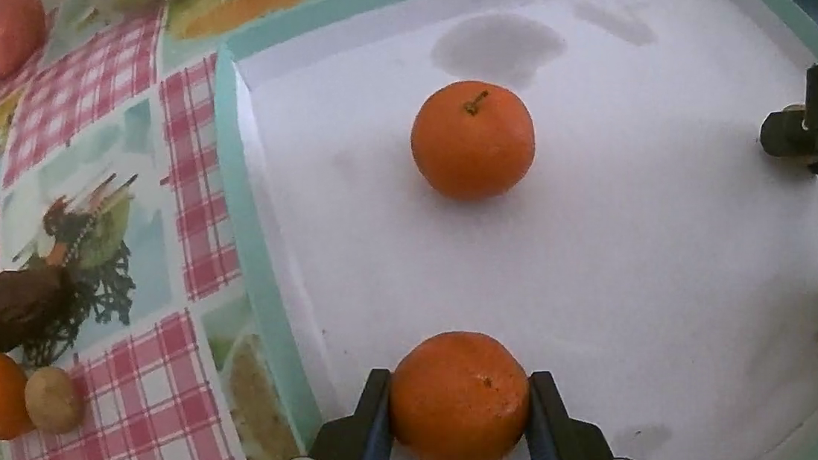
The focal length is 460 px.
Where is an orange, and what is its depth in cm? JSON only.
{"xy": [460, 391], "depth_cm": 9.9}
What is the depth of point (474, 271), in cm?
14.2
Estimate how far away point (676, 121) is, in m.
0.168
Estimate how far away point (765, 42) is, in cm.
19.6
